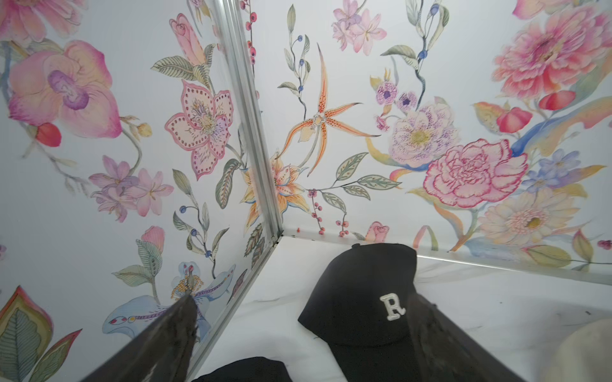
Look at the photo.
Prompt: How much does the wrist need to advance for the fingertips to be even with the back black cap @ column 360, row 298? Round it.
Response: 15 centimeters forward.

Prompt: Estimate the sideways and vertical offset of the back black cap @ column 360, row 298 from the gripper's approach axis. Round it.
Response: To center the back black cap @ column 360, row 298 on the tool axis, the gripper moves 9 centimeters right and 20 centimeters down.

